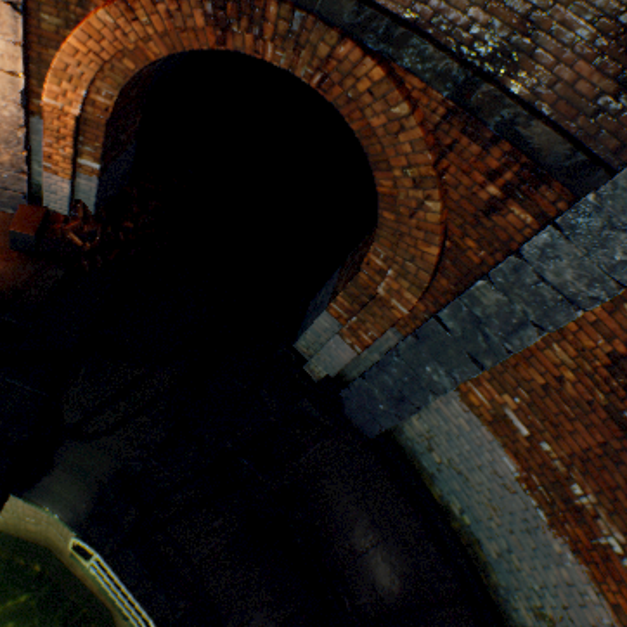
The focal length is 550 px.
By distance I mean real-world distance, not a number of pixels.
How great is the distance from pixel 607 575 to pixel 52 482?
5.73 m

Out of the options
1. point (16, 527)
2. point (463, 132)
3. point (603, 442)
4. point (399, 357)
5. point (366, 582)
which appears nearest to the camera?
point (463, 132)

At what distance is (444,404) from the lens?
644cm

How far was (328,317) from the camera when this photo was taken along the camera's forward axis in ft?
22.9

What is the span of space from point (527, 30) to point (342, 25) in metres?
1.30

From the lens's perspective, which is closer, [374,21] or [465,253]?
[374,21]

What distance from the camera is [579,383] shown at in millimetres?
5160

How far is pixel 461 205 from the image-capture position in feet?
16.1

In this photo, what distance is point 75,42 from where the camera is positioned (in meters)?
4.65

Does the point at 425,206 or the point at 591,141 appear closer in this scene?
the point at 591,141

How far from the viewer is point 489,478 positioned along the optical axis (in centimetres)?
644

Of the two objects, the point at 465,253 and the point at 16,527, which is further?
the point at 16,527

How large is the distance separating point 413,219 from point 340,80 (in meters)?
1.41

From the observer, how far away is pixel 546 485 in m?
5.89

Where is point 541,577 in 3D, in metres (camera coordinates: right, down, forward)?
(2.20, 2.57, 6.31)

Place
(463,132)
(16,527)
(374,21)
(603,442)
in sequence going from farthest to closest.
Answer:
(16,527) > (603,442) > (463,132) > (374,21)

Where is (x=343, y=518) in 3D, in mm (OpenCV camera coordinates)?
(305, 2430, 7236)

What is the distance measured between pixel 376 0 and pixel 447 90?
0.86 m

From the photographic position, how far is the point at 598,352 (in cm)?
491

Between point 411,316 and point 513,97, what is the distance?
2575 mm

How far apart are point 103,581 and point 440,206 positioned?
4936 mm

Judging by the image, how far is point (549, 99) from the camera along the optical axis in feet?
13.1

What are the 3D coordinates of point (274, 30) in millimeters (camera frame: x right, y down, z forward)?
(-321, -2334, 4287)
